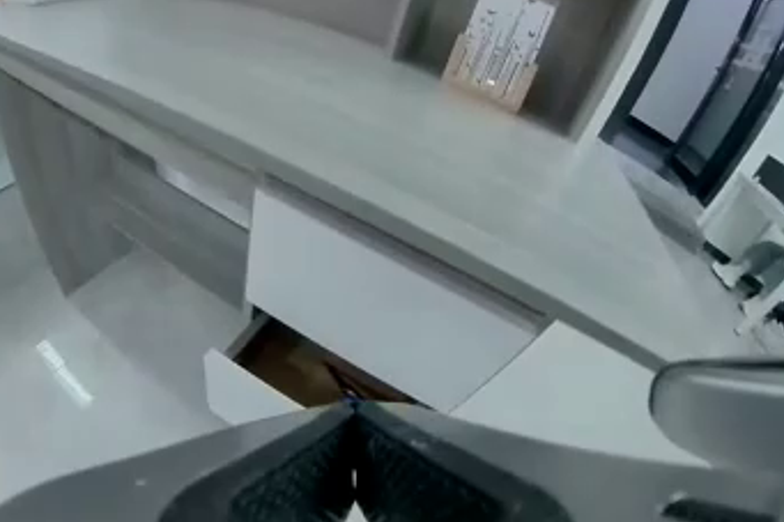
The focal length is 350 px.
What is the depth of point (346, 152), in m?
0.188
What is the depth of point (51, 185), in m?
0.622
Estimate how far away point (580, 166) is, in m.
0.300
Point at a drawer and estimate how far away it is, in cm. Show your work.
Position in the image: (387, 309)
Endpoints: (251, 235), (500, 369)
Apparent span = sqrt((500 - 251)**2 + (369 - 235)**2) = 283 px
Actual span ~ 19.7 cm
Distance = focal length * actual span / apparent span = 350 * 19.7 / 283 = 24.4 cm
